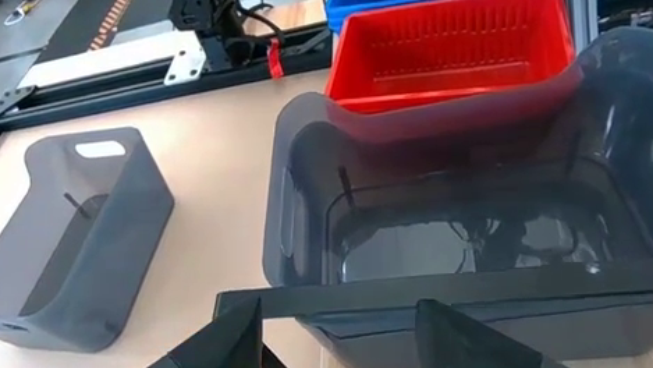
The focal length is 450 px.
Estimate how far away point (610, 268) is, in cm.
12.3
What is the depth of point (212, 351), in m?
0.08
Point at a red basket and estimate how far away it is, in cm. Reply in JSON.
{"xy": [442, 50], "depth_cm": 36.9}
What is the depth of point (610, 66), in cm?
23.1
